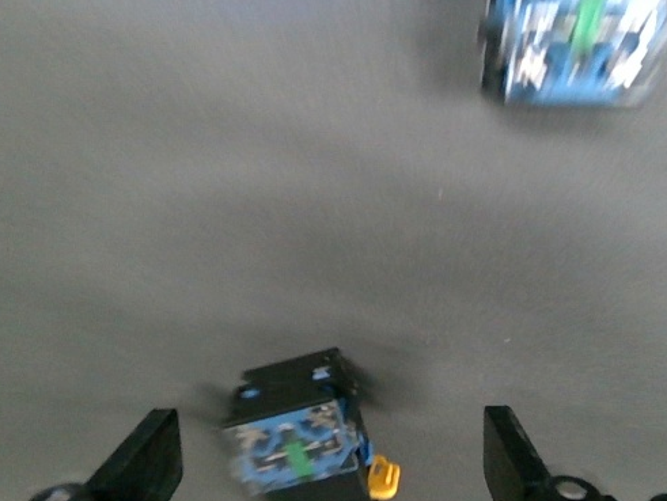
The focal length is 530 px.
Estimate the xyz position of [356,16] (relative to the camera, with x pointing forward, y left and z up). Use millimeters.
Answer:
(136, -6, 61)

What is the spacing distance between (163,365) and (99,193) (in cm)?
5.8

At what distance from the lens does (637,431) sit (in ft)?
0.58

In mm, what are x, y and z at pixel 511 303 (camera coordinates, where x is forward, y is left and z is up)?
(162, -56, -17)

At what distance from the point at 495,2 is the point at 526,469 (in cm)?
10.7

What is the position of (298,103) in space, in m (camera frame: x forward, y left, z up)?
(0.144, 0.010, 0.040)

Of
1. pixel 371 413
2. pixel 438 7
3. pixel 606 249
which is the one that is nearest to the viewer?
pixel 438 7

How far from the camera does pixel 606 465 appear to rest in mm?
182

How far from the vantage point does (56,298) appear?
167mm

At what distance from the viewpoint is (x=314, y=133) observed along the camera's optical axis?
14.7cm

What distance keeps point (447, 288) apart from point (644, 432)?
9.1cm

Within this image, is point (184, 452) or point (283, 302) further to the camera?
point (184, 452)

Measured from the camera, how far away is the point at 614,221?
152mm

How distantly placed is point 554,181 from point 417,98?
4.7cm

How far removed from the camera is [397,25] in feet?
0.45

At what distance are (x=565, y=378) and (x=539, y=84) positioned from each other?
10.2 centimetres

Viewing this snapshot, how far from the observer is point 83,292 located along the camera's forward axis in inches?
6.55

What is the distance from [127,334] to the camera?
171 mm

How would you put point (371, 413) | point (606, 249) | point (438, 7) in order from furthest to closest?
point (371, 413) → point (606, 249) → point (438, 7)

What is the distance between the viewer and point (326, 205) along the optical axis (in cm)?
15.4

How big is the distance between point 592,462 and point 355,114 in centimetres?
14.7

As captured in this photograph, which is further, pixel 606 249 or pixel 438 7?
pixel 606 249

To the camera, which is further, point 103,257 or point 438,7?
point 103,257
